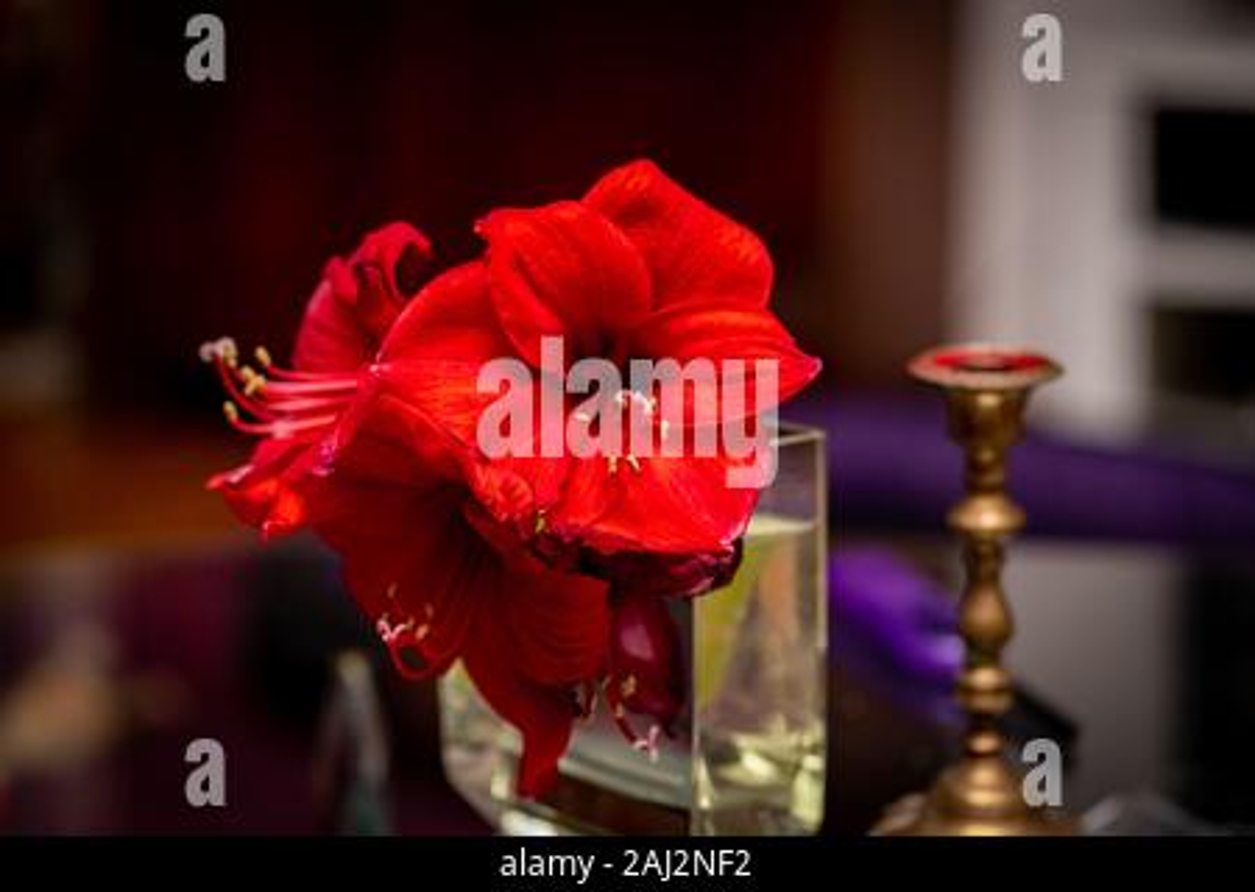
**If you measured the brass candlestick with a tape, what would you get along its longest side in cm?**
18.8

**Looking at this photo, what's the depth of the glass vase in cm?**
110.8

**What is the depth value of the brass candlestick in cm?**
115.0

